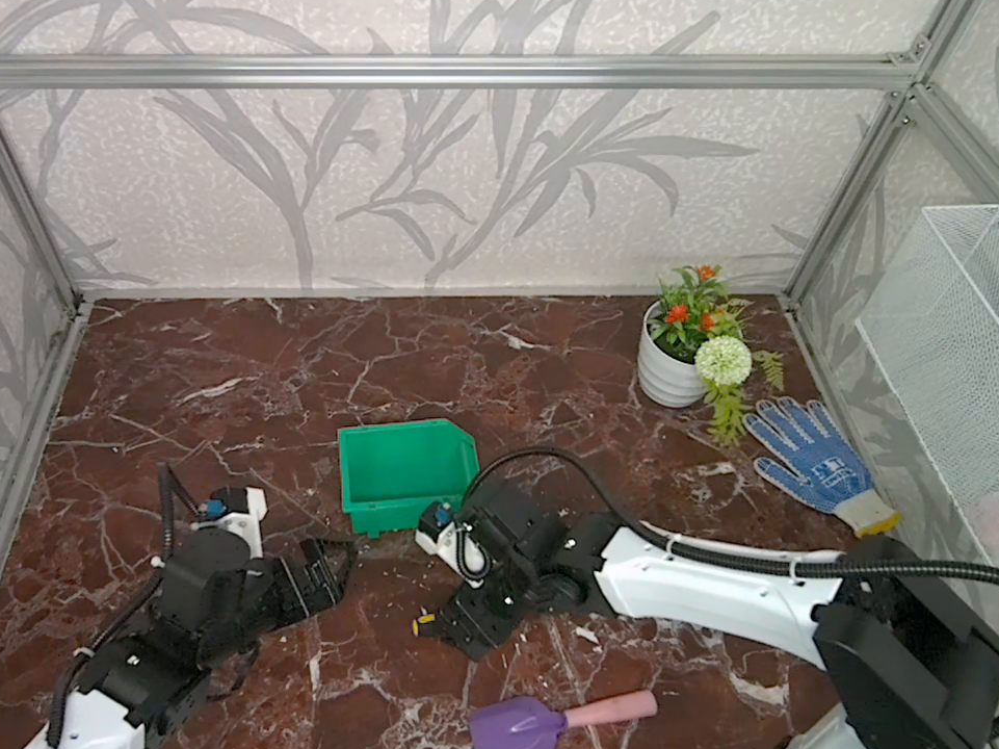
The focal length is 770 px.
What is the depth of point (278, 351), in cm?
116.7
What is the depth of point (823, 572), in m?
0.49
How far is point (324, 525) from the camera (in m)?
0.98
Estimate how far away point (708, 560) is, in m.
0.55
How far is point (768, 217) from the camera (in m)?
1.18
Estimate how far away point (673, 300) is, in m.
1.01
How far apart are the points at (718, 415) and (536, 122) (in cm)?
46.0
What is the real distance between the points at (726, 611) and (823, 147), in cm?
80.9
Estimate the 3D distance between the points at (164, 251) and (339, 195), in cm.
30.2
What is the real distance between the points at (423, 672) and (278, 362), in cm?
50.3
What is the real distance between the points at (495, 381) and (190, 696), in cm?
65.2
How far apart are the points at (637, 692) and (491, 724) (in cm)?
16.7
